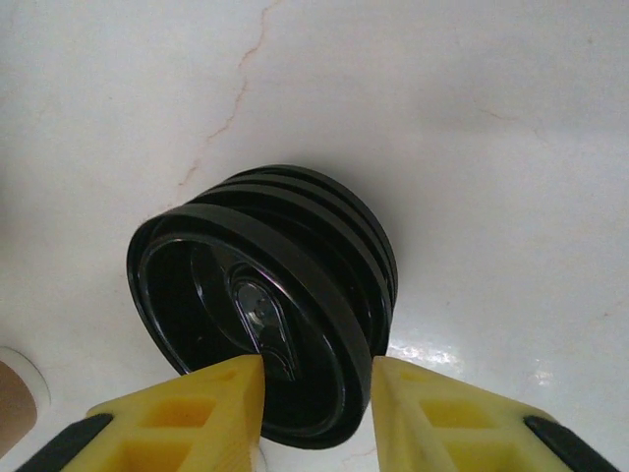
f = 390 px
Question: Would the point at (x=541, y=236) be more than 3 in from the camera in this shot?
Answer: Yes

Question: Depth estimate for the point at (x=96, y=134), please. In inches, please.
Answer: 7.5 in

Question: Of the two, the point at (x=457, y=30) and the point at (x=54, y=284), which is closest to the camera?
Answer: The point at (x=457, y=30)

Question: Determine the distance from the point at (x=54, y=284) to the point at (x=457, y=30). In inches, please.
Answer: 10.0 in

Question: Calculate the distance from the point at (x=96, y=134) to the point at (x=310, y=144). In inches, please.
Answer: 4.4 in

